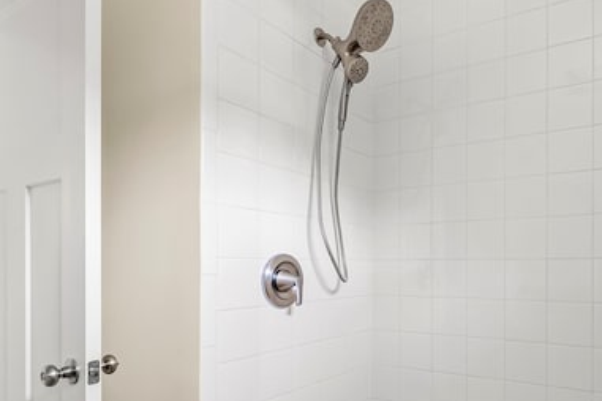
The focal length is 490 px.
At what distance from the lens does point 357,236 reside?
1903 mm

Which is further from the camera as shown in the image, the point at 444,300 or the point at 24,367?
the point at 444,300

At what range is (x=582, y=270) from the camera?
57.3 inches

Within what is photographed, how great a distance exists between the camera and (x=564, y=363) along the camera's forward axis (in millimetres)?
1459

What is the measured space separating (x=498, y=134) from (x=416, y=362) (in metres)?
0.90

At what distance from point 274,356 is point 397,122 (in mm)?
1020

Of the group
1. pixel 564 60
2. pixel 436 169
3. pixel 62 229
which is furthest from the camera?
pixel 436 169

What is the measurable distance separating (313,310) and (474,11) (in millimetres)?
1224

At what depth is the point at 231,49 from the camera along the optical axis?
1.47 meters

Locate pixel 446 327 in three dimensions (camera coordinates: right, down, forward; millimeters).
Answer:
(542, 473, 1743)

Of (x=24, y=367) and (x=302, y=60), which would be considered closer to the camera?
(x=24, y=367)

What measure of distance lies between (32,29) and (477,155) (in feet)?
4.60

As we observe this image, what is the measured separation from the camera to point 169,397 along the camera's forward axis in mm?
1360

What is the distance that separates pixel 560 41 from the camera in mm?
1562

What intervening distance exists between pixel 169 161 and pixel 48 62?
0.38 meters

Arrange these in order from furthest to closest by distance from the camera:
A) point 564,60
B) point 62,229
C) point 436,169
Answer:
point 436,169 > point 564,60 > point 62,229

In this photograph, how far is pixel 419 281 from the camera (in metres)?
1.84

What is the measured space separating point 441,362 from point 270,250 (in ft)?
2.57

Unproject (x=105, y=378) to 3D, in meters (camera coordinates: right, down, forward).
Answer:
(-0.58, 0.54, 1.55)

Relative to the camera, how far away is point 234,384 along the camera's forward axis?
1393mm

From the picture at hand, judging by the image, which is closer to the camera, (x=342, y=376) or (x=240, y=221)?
(x=240, y=221)

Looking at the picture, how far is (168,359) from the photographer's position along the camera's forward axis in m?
1.37

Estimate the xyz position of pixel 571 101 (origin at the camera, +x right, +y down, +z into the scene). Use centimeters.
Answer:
(88, -32, 152)
